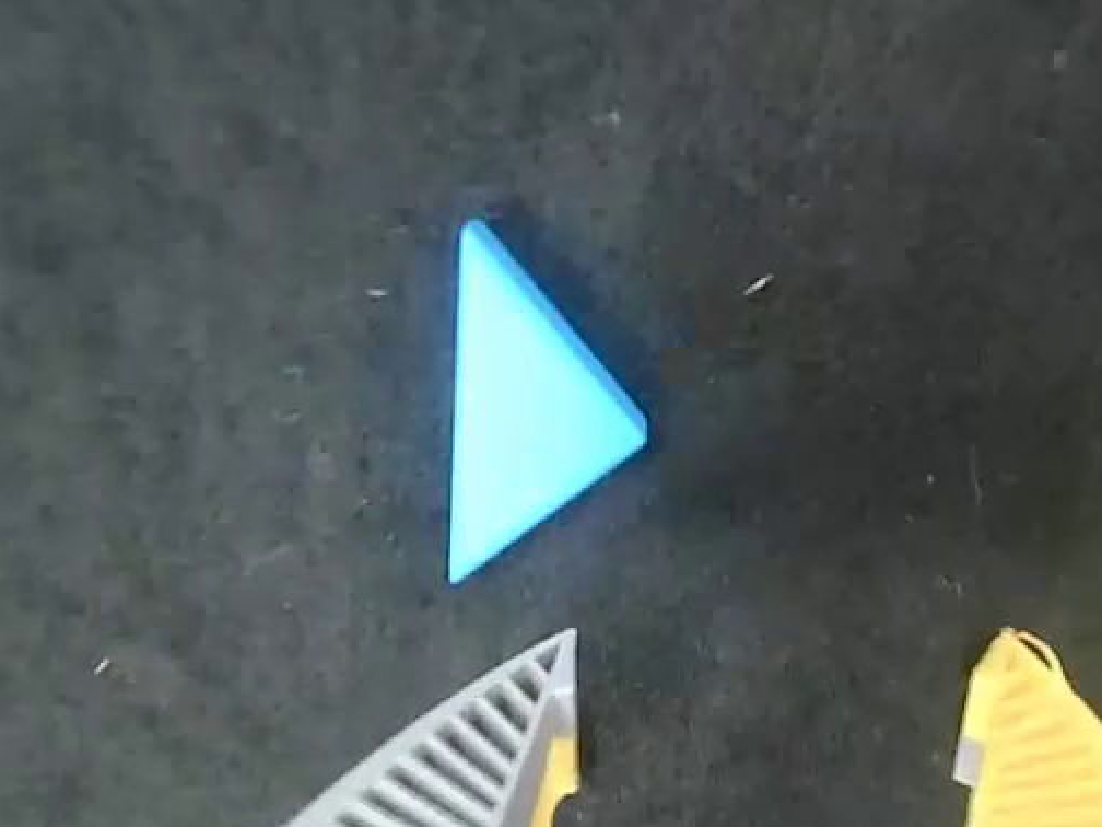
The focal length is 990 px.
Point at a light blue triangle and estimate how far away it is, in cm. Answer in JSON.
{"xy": [525, 414], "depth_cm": 12.7}
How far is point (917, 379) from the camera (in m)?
0.128
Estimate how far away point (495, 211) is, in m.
0.117
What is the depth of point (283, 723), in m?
0.151
